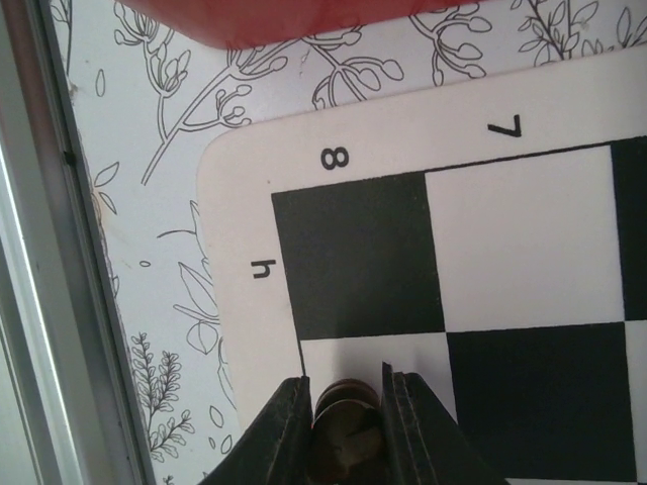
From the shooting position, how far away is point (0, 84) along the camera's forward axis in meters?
0.129

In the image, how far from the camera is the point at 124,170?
4.75 inches

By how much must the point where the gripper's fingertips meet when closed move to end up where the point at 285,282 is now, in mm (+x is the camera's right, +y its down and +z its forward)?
(-16, -25, 15)

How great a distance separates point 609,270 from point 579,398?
0.029 metres

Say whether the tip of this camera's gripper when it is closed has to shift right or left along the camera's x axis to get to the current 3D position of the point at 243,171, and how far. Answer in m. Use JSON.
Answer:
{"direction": "left", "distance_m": 0.026}

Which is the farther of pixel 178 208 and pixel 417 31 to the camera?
pixel 178 208

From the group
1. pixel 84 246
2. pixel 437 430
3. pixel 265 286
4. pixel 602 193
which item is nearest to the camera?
pixel 437 430

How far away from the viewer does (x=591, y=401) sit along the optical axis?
9.2cm

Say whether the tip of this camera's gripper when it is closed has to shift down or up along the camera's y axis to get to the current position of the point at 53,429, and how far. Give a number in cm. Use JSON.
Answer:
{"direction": "down", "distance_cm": 2.5}

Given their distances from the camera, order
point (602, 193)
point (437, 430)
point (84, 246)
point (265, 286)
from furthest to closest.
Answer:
point (84, 246)
point (265, 286)
point (602, 193)
point (437, 430)

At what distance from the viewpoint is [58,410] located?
13.8 centimetres

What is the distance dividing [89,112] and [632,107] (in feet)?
0.430

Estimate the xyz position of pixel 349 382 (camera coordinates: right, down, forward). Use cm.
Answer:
(0.6, 3.0, 9.1)

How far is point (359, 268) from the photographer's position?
0.103 metres

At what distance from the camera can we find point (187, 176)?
115mm

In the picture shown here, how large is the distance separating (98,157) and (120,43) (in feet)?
0.100

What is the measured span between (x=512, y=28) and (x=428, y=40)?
0.017 metres

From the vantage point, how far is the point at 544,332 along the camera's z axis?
93mm

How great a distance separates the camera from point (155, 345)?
0.127m

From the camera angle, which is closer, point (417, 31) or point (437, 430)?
point (437, 430)

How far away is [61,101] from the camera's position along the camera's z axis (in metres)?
0.130

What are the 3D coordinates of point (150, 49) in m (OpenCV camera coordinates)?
(-0.044, -0.049, 0.113)

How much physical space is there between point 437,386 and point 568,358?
0.098 ft

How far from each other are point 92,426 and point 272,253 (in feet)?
0.294

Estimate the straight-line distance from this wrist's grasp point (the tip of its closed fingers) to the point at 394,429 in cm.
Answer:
2.9

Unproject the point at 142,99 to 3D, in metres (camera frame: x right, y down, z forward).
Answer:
(-0.047, -0.037, 0.116)
